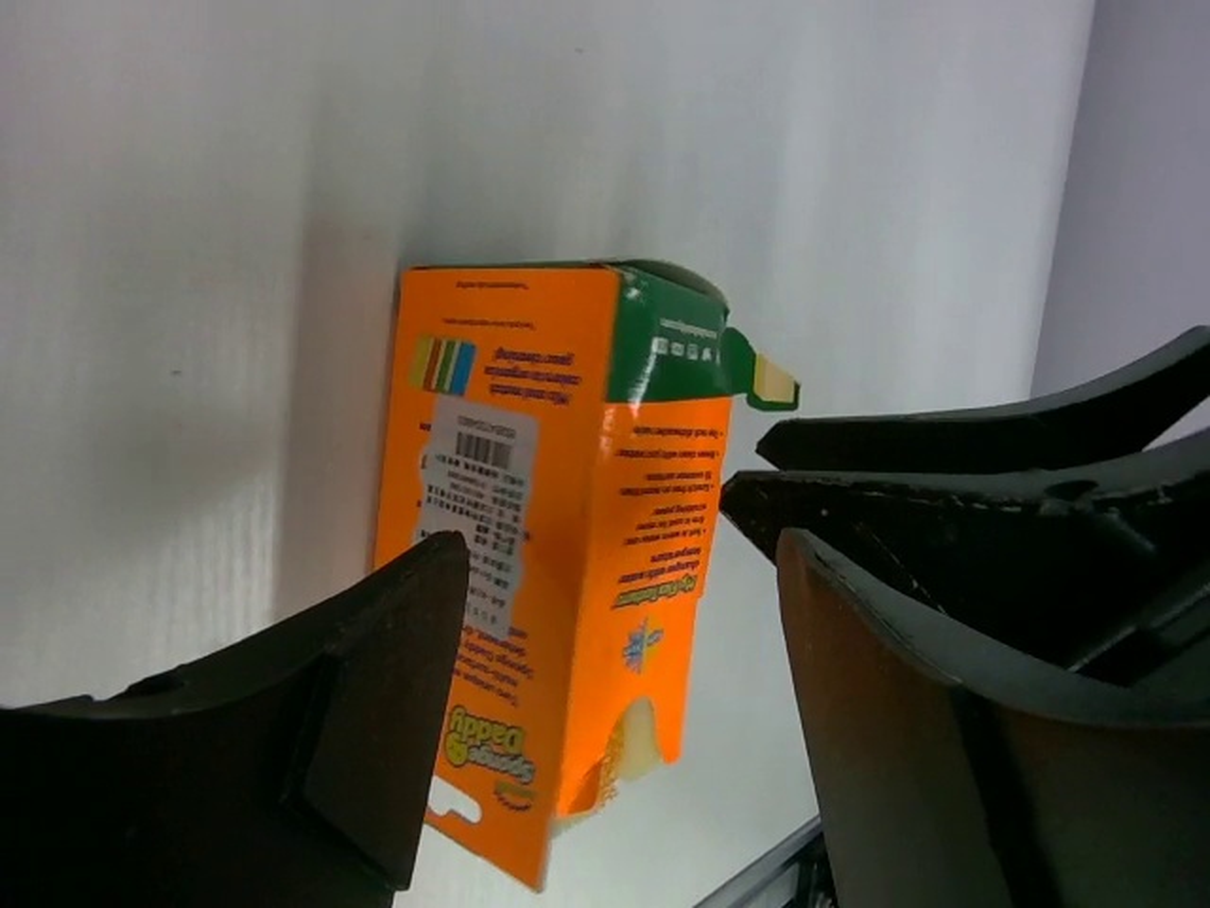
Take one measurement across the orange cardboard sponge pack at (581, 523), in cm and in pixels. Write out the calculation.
Real size ≈ 12.0 cm
Edge pixels: (552, 832), (606, 263)
Size in pixels = √((606 − 552)² + (832 − 263)²) = 572 px
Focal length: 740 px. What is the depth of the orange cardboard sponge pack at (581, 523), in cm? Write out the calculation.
Distance from the camera = focal length × real size ÷ size in pixels = 740 × 12.0 ÷ 572 = 15.5 cm
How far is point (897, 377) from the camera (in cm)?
43.4
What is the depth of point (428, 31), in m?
0.184
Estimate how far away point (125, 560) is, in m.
0.151
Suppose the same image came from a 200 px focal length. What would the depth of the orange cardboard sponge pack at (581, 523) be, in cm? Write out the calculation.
Distance from the camera = focal length × real size ÷ size in pixels = 200 × 12.0 ÷ 572 = 4.2 cm
